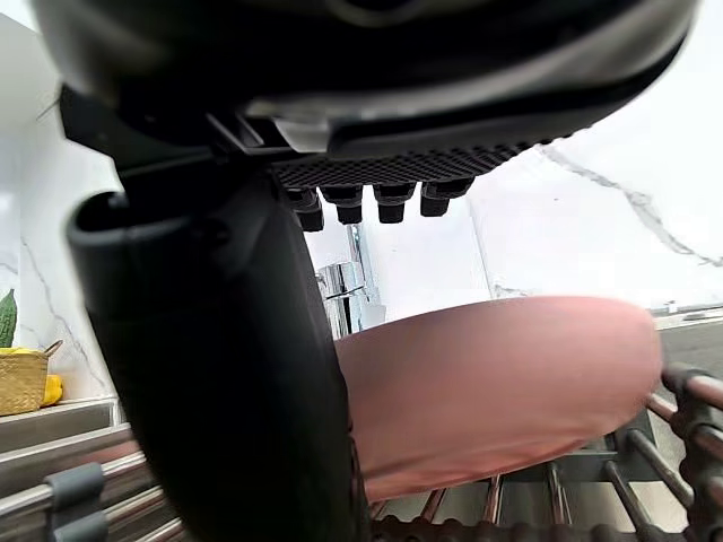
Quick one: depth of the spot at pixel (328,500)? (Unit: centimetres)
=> 6.8 cm
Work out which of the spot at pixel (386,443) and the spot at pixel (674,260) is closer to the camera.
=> the spot at pixel (386,443)
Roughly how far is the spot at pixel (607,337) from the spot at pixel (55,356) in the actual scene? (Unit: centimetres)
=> 91.5 cm
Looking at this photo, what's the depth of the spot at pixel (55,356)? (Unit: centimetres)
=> 68.3 cm
